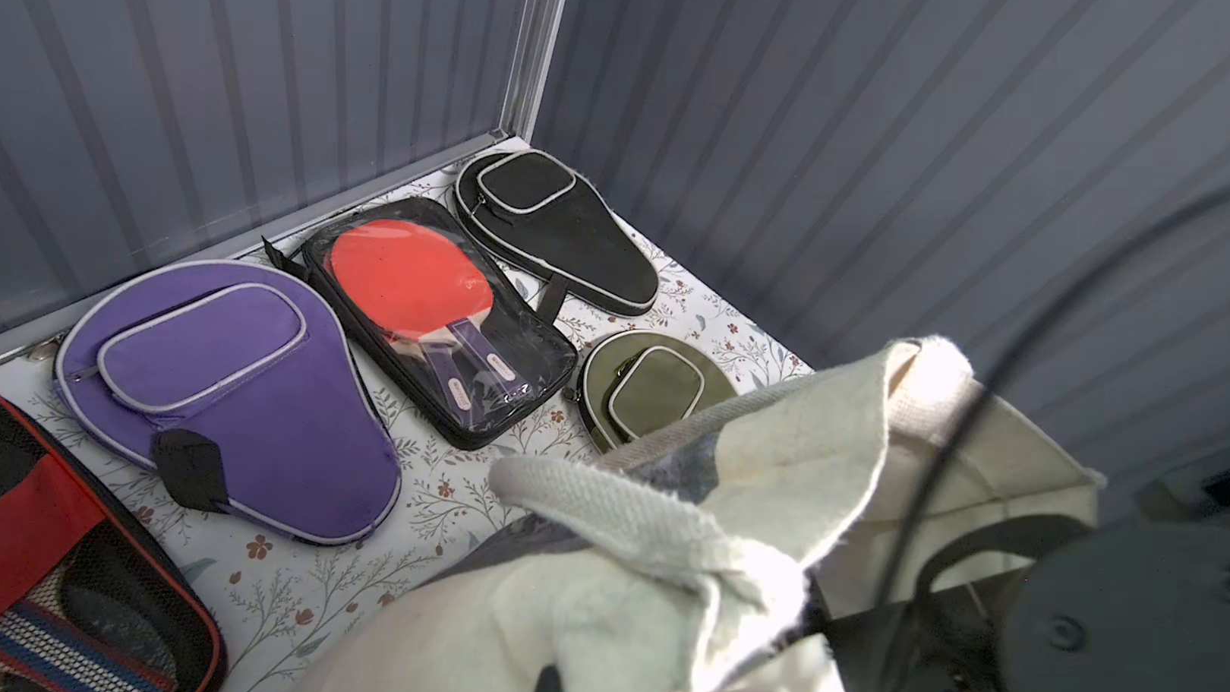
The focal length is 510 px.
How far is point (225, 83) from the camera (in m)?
0.426
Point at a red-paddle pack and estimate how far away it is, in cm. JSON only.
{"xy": [430, 306], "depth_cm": 50.7}
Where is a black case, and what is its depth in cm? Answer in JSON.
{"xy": [521, 335], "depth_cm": 52.7}
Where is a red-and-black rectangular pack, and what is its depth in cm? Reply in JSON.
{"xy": [35, 648], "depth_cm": 28.9}
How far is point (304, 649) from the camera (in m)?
0.356
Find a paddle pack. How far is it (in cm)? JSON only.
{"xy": [207, 376], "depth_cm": 40.7}
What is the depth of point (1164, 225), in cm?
47.8
